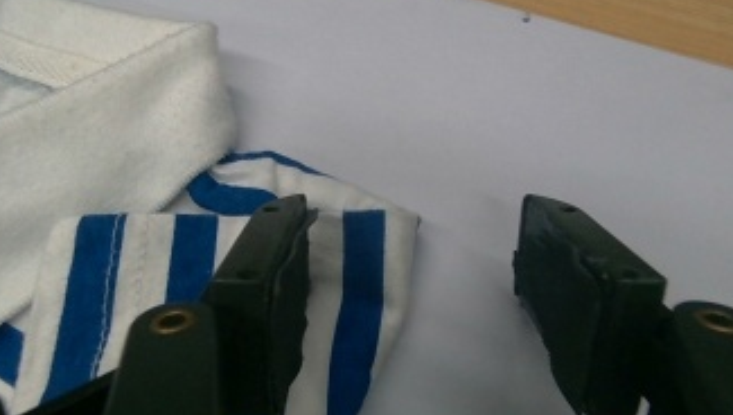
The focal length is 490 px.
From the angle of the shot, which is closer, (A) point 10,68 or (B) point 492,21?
(A) point 10,68

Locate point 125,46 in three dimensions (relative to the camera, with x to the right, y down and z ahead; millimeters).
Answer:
(-62, -41, 125)

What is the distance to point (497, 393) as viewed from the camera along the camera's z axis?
0.329 feet

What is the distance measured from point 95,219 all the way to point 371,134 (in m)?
0.069

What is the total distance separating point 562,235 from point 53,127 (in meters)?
0.106

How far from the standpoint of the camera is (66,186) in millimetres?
107

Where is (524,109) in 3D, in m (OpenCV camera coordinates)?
(0.044, -0.027, 0.136)

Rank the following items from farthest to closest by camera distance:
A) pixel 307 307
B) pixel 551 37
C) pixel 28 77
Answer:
pixel 551 37 > pixel 28 77 > pixel 307 307

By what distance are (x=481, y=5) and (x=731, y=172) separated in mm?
87

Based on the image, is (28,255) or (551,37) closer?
(28,255)

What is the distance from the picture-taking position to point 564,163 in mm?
127

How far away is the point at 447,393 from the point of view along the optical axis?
3.94 inches

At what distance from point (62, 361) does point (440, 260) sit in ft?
0.266

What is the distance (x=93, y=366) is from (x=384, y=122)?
3.46 inches

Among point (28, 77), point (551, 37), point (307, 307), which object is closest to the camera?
point (307, 307)

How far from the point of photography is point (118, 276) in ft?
0.340

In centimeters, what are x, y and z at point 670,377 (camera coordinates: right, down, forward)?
(3.8, 2.1, 6.1)

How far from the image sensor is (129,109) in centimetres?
11.3

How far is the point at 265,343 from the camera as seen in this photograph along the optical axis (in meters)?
0.066

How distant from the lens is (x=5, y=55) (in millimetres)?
127

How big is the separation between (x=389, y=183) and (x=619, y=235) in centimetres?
5.7

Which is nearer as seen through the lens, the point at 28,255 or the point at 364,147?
the point at 28,255

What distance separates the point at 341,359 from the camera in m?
0.099
